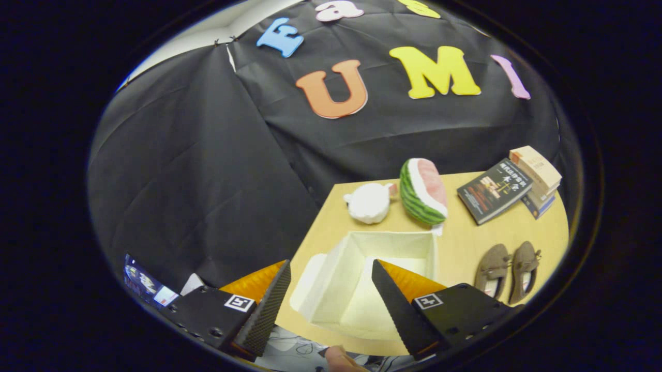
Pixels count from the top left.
camera proximity the white plush toy vs the plush watermelon slice: The plush watermelon slice
object width the white plush toy: 0.148 m
true distance the plush watermelon slice at (423, 190) to the white storage box at (362, 258): 0.282 m
